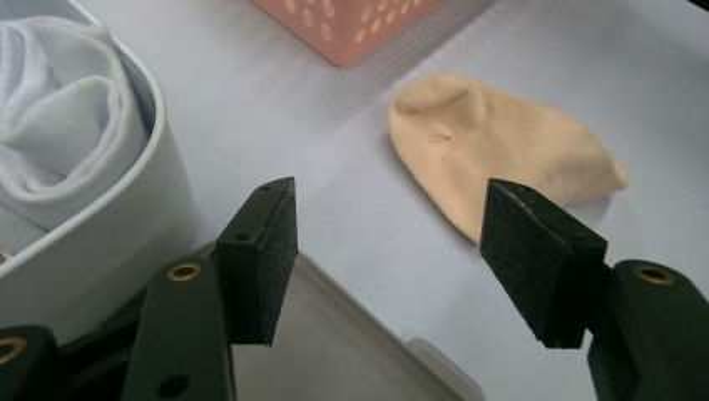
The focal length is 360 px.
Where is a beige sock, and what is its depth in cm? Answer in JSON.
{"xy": [474, 134], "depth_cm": 21.2}
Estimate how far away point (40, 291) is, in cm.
9.7
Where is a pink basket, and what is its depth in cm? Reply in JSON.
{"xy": [343, 27], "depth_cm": 20.4}
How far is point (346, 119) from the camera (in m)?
0.22
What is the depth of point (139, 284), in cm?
13.7
